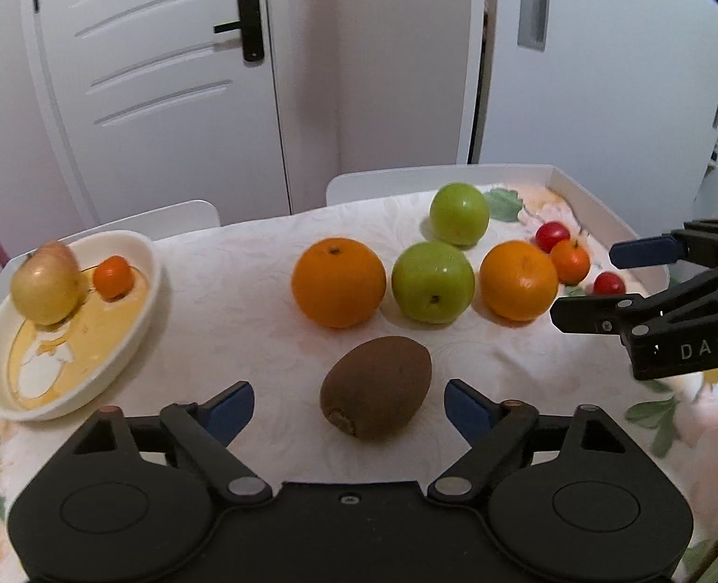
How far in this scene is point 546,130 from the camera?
15.82 inches

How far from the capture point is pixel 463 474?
62 mm

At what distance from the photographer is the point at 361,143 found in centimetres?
84.6

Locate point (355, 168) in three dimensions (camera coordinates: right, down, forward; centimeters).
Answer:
(-0.8, -35.4, 96.1)

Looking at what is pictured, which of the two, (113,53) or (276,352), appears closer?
(276,352)

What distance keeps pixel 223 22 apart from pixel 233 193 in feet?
2.017

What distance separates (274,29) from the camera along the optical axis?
80.6 cm

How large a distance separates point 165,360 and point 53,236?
3.576 ft

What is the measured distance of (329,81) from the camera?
0.974 m

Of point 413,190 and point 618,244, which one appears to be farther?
point 413,190

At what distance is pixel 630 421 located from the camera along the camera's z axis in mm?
168

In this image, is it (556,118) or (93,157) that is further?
(93,157)

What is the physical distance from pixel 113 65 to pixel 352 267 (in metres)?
1.142

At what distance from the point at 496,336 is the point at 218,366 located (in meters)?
0.185

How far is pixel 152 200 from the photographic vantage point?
1.076 meters

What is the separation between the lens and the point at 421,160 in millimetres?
520

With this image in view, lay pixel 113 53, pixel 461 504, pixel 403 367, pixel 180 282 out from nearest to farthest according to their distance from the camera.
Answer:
pixel 461 504, pixel 403 367, pixel 180 282, pixel 113 53

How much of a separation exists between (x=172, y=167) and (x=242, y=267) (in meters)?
1.011

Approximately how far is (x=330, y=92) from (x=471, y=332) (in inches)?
40.99

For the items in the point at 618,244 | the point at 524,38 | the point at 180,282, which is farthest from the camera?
the point at 524,38

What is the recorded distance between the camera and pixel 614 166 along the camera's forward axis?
0.475 meters

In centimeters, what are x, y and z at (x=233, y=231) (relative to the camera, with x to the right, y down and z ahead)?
(-11.5, -5.6, 30.5)

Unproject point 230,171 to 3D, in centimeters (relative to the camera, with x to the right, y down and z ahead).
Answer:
(-44.1, -41.8, 110.3)
